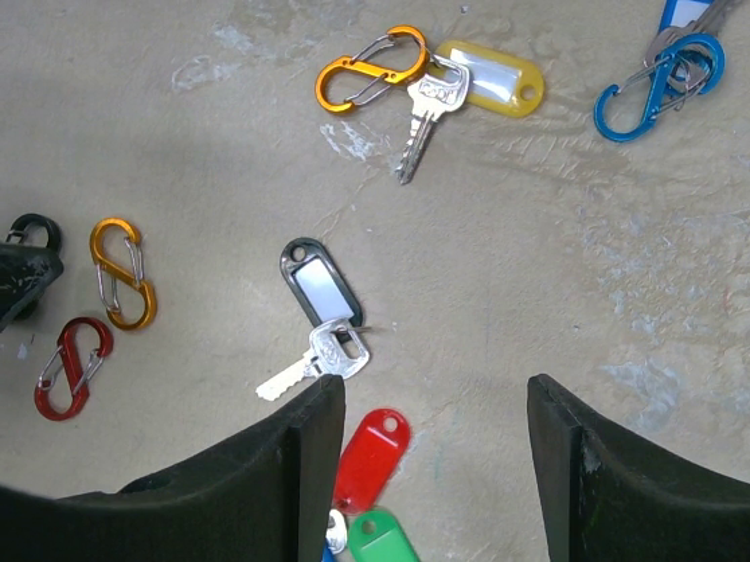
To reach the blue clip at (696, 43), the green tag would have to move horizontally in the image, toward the right.
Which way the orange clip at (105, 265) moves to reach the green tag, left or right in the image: right.
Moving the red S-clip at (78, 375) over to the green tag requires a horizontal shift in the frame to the right.
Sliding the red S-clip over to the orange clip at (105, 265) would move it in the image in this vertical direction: up.
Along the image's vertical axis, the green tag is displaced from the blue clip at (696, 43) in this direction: down.
